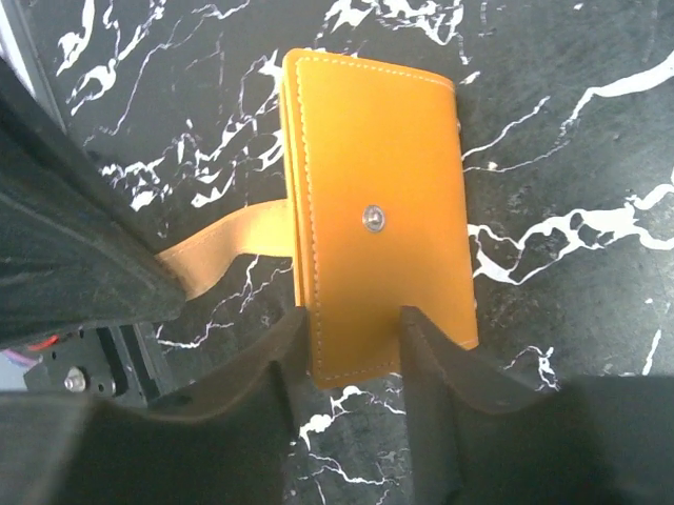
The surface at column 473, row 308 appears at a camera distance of 18 cm.
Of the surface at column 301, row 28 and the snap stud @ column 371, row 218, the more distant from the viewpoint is the surface at column 301, row 28.
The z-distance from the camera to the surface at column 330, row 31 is 22 cm.
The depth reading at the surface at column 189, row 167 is 27 cm.
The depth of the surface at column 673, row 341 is 15 cm.
